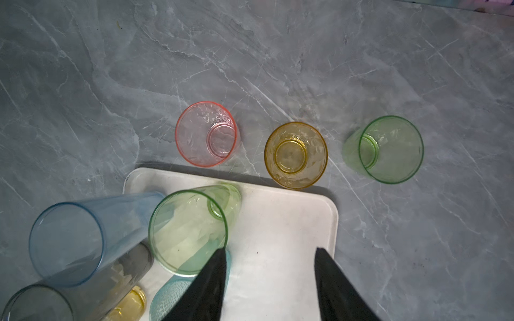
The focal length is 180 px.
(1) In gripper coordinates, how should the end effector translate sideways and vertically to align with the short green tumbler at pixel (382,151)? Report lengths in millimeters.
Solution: Right by 204 millimeters, down by 50 millimeters.
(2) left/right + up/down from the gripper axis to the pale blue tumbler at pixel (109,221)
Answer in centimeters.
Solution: Left by 17.4 centimeters, down by 6.4 centimeters.
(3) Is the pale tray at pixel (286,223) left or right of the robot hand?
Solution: Right.
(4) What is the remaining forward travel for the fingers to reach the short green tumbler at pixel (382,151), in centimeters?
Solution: 22.3 centimeters.
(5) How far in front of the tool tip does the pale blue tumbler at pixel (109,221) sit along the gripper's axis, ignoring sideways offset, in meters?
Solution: 0.087 meters.
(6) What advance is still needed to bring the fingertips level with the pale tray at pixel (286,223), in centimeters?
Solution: 17.4 centimeters.
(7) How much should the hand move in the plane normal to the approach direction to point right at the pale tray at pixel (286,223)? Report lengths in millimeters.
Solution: Right by 35 millimeters, down by 159 millimeters.
